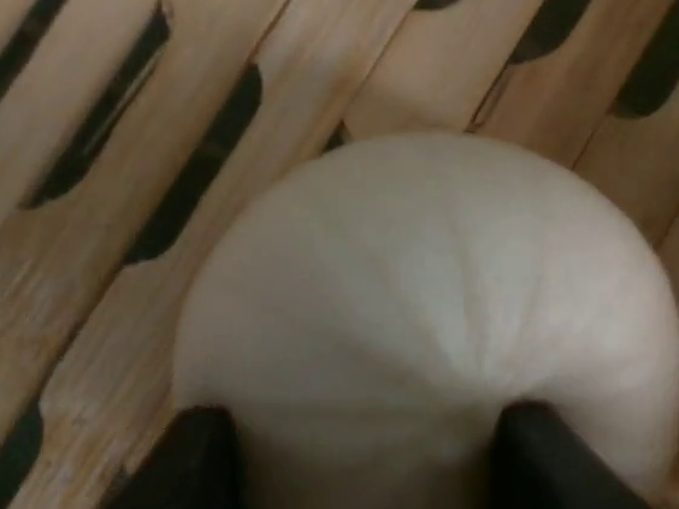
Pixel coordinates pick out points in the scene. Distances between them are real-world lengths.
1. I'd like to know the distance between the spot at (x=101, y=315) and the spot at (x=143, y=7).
The spot at (x=143, y=7) lies at a distance from the spot at (x=101, y=315) of about 41 millimetres.
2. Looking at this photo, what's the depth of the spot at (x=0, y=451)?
The spot at (x=0, y=451) appears at a camera distance of 142 millimetres.
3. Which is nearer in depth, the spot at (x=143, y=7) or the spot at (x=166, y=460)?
Between the spot at (x=166, y=460) and the spot at (x=143, y=7), the nearer to the camera turns out to be the spot at (x=166, y=460).
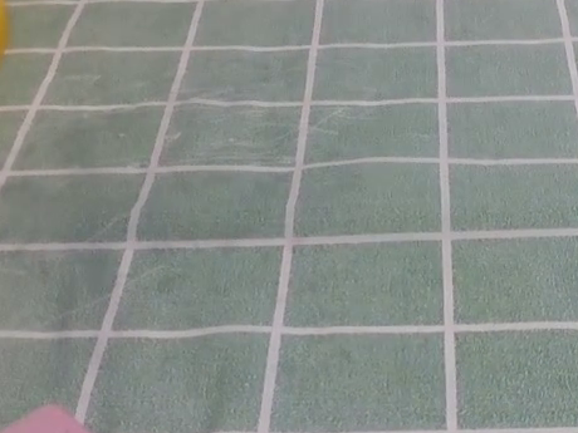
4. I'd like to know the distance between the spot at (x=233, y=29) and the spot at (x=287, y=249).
The spot at (x=287, y=249) lies at a distance from the spot at (x=233, y=29) of about 139 millimetres.
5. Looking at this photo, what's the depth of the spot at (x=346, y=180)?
The spot at (x=346, y=180) appears at a camera distance of 369 millimetres.
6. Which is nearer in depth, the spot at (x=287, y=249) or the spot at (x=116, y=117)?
Between the spot at (x=116, y=117) and the spot at (x=287, y=249), the nearer to the camera turns out to be the spot at (x=287, y=249).
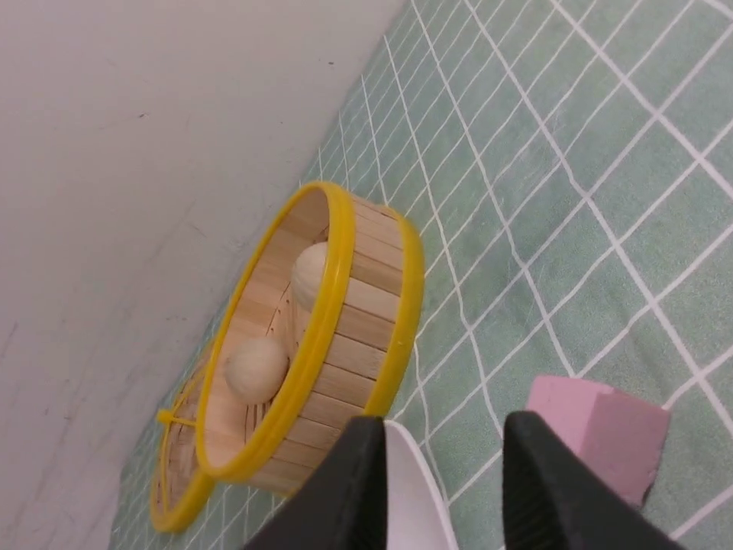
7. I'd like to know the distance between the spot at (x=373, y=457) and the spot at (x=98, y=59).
The spot at (x=98, y=59) lies at a distance from the spot at (x=373, y=457) of about 740 millimetres.
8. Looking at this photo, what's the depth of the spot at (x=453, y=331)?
The spot at (x=453, y=331) appears at a camera distance of 390 millimetres.
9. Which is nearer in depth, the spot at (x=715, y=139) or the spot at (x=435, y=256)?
Between the spot at (x=435, y=256) and the spot at (x=715, y=139), the nearer to the camera turns out to be the spot at (x=715, y=139).
